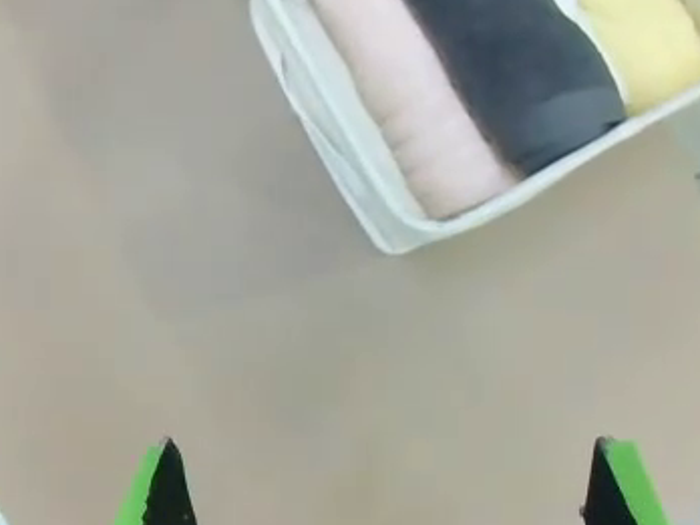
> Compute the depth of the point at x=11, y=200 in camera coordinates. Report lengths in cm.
49.9cm
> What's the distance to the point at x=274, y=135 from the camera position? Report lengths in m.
0.510m
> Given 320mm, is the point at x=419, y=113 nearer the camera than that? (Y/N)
N
